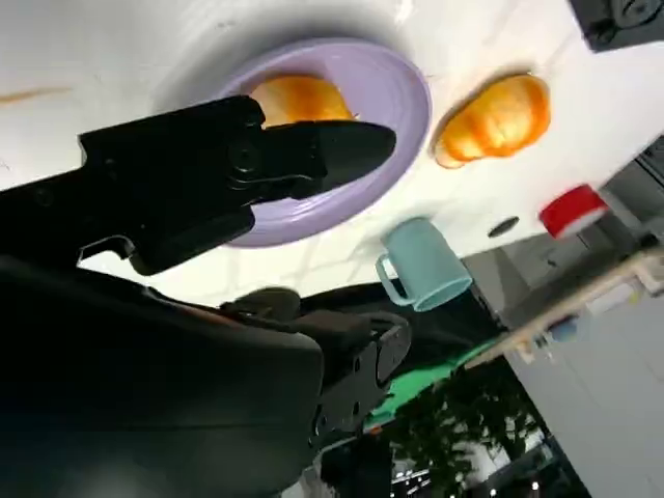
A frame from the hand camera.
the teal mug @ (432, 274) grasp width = 9.1 cm
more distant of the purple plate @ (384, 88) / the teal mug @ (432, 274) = The teal mug
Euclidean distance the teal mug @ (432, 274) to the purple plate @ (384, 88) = 24.1 cm
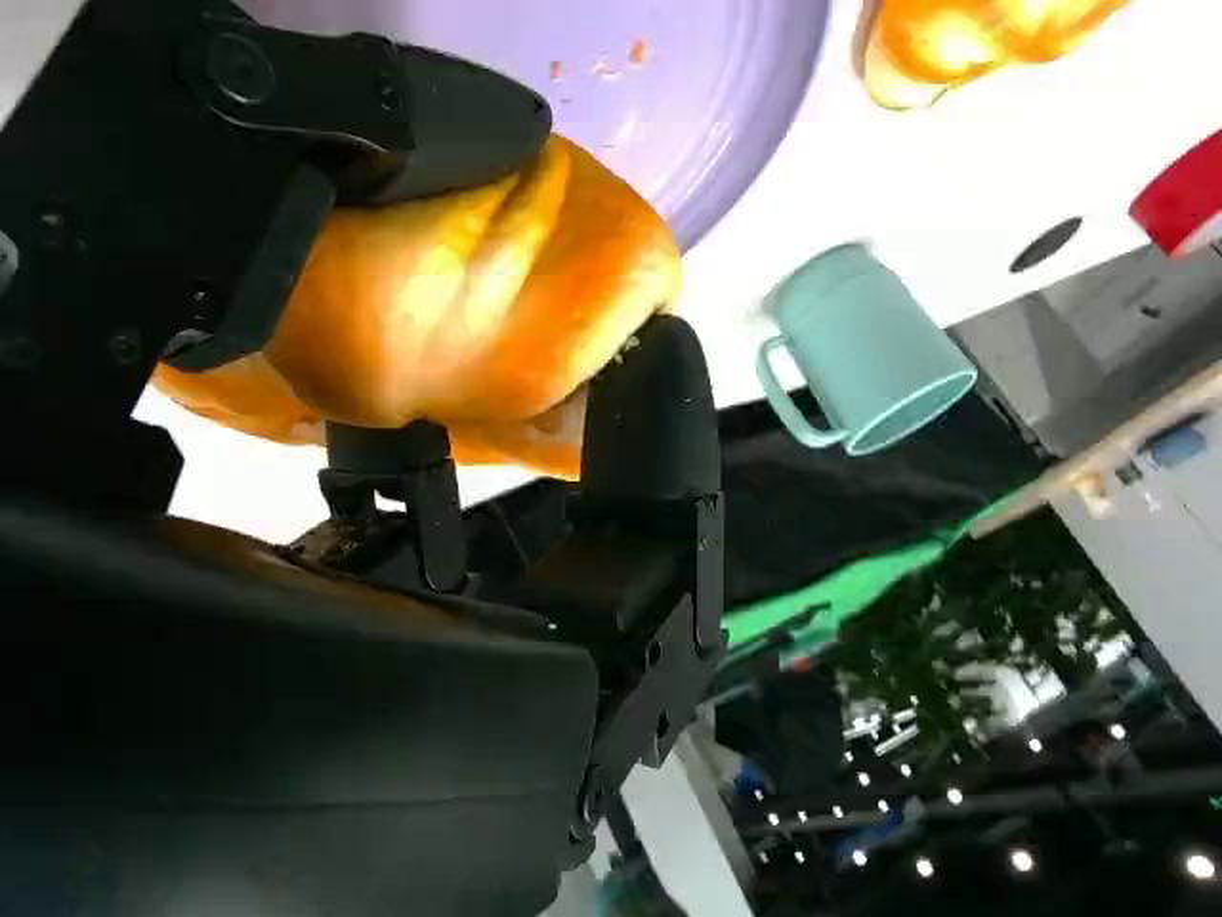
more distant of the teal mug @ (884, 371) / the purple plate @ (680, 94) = The teal mug
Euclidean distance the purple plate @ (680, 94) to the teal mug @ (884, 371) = 18.9 cm
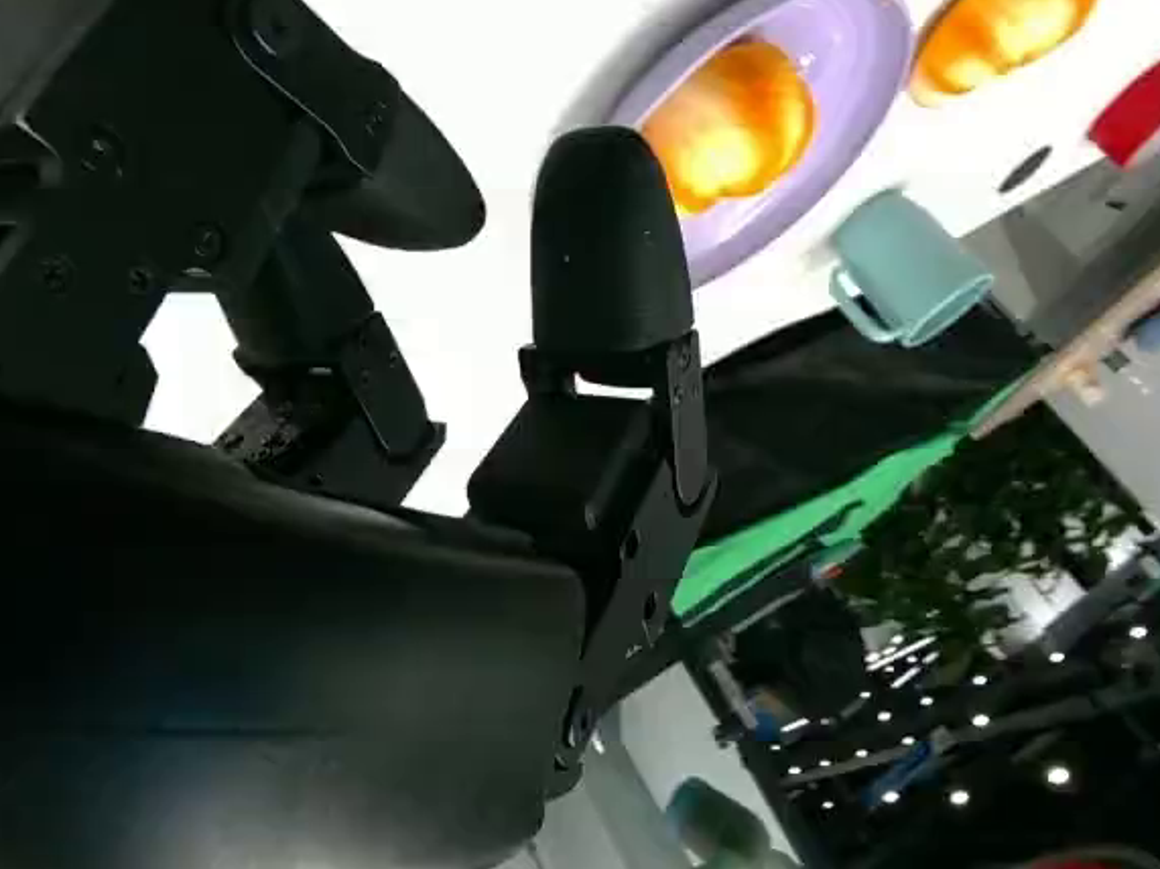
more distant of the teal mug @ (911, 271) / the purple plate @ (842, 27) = The teal mug
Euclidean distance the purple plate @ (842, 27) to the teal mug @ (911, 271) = 23.4 cm
